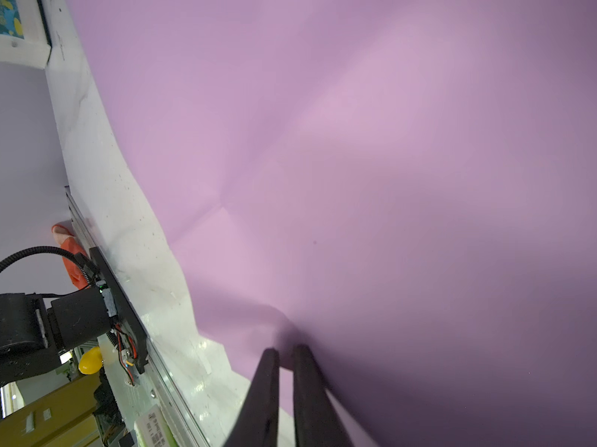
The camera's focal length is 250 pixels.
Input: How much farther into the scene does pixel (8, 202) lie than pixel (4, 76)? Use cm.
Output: 7.2
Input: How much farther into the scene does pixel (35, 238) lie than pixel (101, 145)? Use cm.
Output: 26.0
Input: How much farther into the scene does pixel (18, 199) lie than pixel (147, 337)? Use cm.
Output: 16.0
